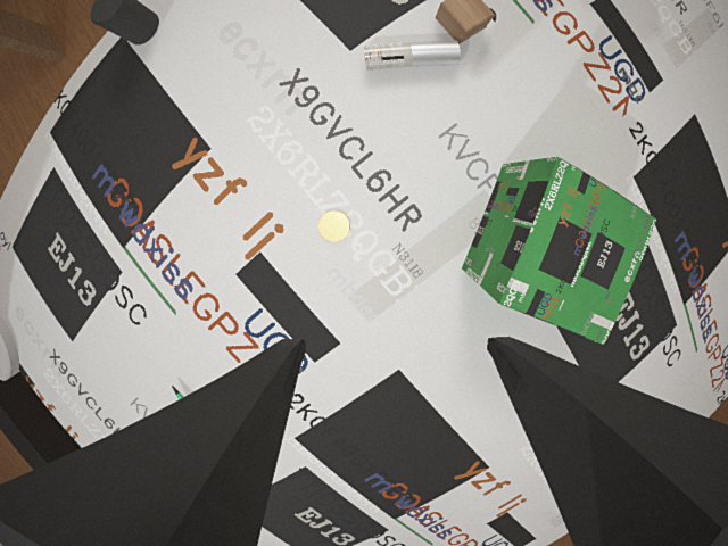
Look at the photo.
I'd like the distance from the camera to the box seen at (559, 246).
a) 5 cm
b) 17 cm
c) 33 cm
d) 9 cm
b)

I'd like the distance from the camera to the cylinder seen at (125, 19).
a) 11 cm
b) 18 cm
b)

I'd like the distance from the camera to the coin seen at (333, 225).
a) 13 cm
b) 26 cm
b)

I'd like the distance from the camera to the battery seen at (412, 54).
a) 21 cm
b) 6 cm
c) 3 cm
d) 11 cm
a)

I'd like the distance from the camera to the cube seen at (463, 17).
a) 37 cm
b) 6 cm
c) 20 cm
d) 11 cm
c)

